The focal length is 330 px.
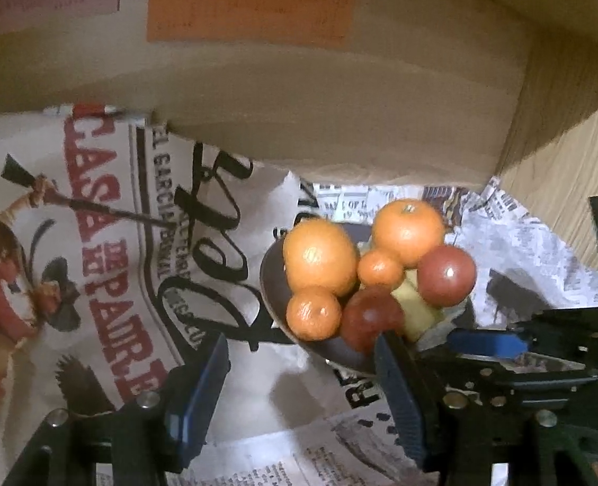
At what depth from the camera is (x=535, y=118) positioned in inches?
14.79

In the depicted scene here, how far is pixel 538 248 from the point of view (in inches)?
15.54

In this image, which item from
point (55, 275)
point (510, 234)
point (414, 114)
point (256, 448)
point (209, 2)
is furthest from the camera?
point (510, 234)

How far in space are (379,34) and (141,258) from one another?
1.091 ft

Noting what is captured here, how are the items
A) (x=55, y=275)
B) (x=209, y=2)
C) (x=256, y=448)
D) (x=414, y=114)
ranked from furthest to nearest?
(x=414, y=114), (x=209, y=2), (x=55, y=275), (x=256, y=448)

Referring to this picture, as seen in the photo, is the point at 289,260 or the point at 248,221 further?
the point at 248,221

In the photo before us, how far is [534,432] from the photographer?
5.4cm

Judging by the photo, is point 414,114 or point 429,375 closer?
point 429,375

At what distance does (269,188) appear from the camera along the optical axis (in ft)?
1.070

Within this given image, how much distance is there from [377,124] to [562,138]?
11.15 inches

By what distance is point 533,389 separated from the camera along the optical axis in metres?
0.114

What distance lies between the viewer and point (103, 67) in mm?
240

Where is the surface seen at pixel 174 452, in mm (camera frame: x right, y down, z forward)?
(-30, 51, 63)

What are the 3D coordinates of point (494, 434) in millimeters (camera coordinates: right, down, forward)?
(49, 48, 60)

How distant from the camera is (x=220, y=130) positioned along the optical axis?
0.324 metres

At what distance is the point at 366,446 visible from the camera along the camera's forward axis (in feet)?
0.570

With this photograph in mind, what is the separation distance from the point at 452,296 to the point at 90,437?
8.98 inches

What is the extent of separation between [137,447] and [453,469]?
7.0cm

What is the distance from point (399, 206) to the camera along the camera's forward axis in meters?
0.265

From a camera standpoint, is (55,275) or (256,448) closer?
(256,448)

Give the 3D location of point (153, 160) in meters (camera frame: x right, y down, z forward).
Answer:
(-0.103, -0.059, 0.211)

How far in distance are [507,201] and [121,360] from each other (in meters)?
0.552

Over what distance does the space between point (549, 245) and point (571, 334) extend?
1.059 ft
